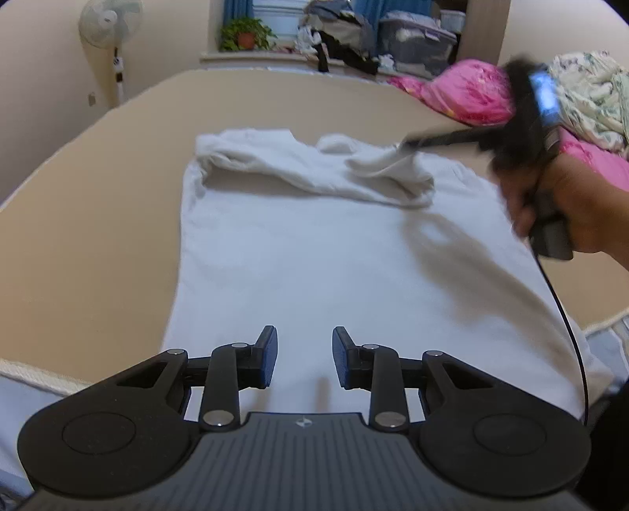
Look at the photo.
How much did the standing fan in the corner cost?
Can't tell from the photo
What margin of depth does the pink quilt seen at <476, 90> have over the tan bed seen at <91, 204>? Answer in a sentence.
The pink quilt seen at <476, 90> is farther by 65 centimeters.
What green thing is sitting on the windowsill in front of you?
Plant
In this picture, how far from the camera is the white long-sleeved shirt seen at <314, 251>? Tell me briefly.
Roughly 30 centimeters from the viewpoint.
More than 110 centimeters between the camera and the potted plant seen at <246, 35>? (Y/N)
Y
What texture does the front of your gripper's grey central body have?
Parallel ridges
